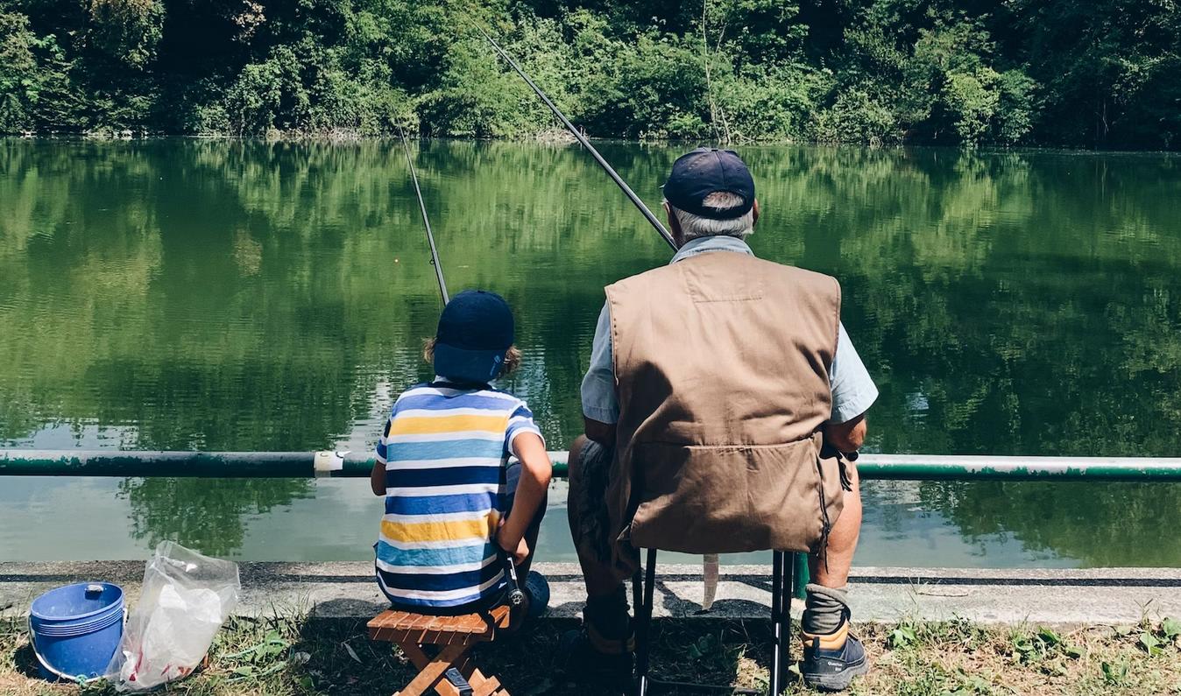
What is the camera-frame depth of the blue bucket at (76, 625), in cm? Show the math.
Edges: (76, 583), (76, 680)
Actual size across the view ≈ 19.9 cm
Size in the image = 680 - 583 = 97 px
Focal length ≈ 1220 px
Depth = focal length * actual size / size in the image = 1220 * 19.9 / 97 = 250.3 cm
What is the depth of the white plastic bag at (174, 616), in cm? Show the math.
Edges: (178, 543), (124, 692)
Actual size across the view ≈ 32.8 cm
Size in the image = sqrt((178 - 124)^2 + (692 - 543)^2) = 158 px
Depth = focal length * actual size / size in the image = 1220 * 32.8 / 158 = 253.3 cm
